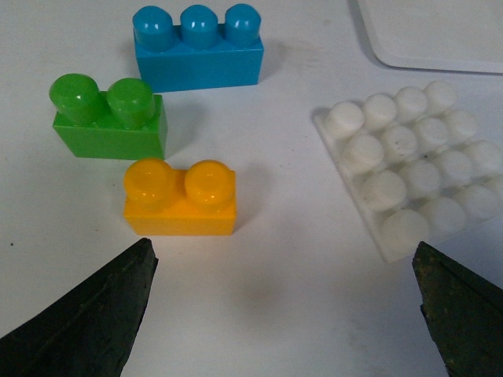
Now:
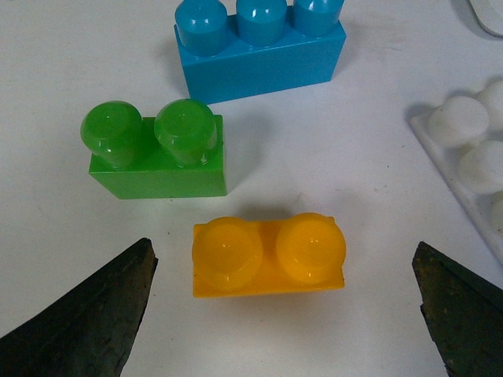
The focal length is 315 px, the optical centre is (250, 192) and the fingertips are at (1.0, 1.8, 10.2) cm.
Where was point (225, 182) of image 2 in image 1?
[164, 149]
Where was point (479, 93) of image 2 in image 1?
[364, 102]
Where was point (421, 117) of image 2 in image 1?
[321, 116]
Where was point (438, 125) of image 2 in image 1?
[330, 121]
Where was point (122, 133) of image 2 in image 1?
[82, 95]
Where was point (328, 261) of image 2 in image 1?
[218, 188]
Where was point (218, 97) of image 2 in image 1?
[164, 87]
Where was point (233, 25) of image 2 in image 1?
[178, 33]
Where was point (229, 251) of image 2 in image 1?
[149, 177]
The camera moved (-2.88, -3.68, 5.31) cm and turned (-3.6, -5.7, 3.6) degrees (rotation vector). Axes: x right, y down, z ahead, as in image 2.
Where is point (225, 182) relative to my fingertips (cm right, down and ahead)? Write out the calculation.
In image 1: (164, 149)
Lens distortion: small
Without the rotation = (164, 149) rotated by (3.6, 5.7, -3.6) degrees = (193, 134)
Parallax in y = 134 - 182 = -48 px
Pixels from centre = 134 - 192 = -58 px
Depth = (focal length * move down - pixels from centre * move ahead) / parallax = (315 * (-3.68) - (-58) * 5.31) / (-48) = (-1159.2 - (-307.98)) / (-48) = -851.22 / (-48) = 17.7 cm
Right of the camera = (x - centre x) * depth / focal length = (225 - 250) * 17.7 / 315 = -1.4 cm
Down from the camera = (y - centre y) * depth / focal length = (182 - 192) * 17.7 / 315 = -0.6 cm
Offset = (right, down, depth) - fingertips = (-1.4, -0.6, 17.7) - (1.0, 1.8, 10.2) = (-2.4, -2.4, 7.5) cm
If I closed now, would that point be between the fingertips? no
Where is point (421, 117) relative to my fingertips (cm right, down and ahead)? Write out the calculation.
In image 1: (321, 116)
Lens distortion: small
Without the rotation = (321, 116) rotated by (3.6, 5.7, -3.6) degrees = (351, 87)
Parallax in x = 351 - 421 = -70 px
Pixels from centre = 351 - 250 = 101 px
Depth = (focal length * move right - pixels from centre * move ahead) / parallax = (315 * (-2.88) - 101 * 5.31) / (-70) = (-907.2 - 536.31) / (-70) = -1443.51 / (-70) = 20.6 cm
Right of the camera ~ 11.3 cm
Down from the camera ~ -5.0 cm
Offset = (right, down, depth) - fingertips = (11.3, -5.0, 20.6) - (1.0, 1.8, 10.2) = (10.3, -6.8, 10.4) cm
If I closed now, would that point be between the fingertips? no
